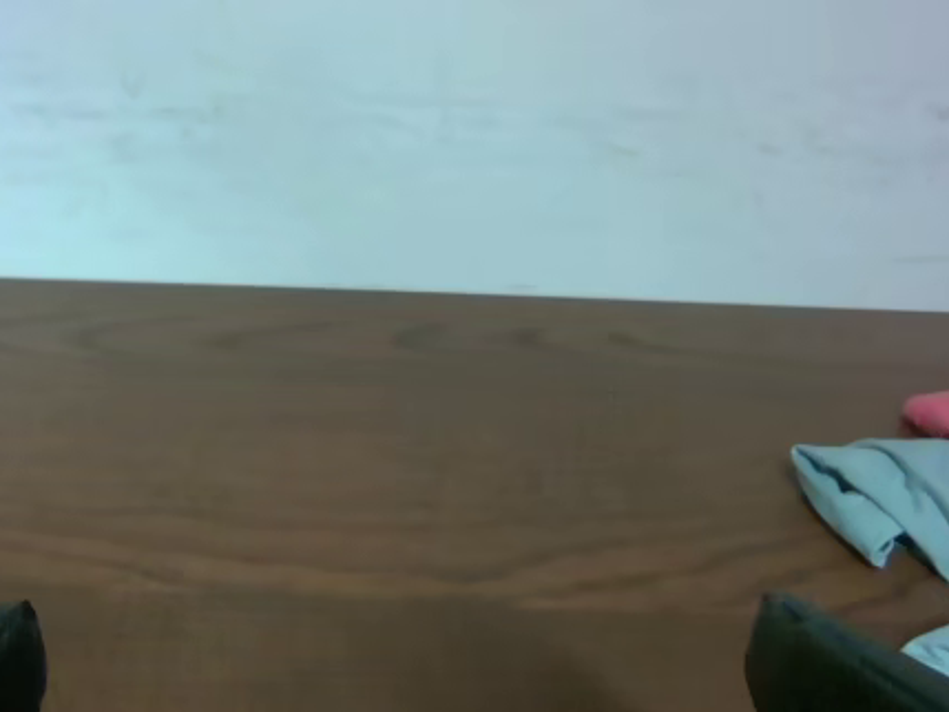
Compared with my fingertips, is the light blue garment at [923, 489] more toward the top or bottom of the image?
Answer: top
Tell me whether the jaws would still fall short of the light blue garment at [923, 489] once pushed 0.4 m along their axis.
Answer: no
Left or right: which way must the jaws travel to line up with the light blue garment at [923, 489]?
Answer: right
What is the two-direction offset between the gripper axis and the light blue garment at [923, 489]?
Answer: 0.262 m to the right, 0.117 m down
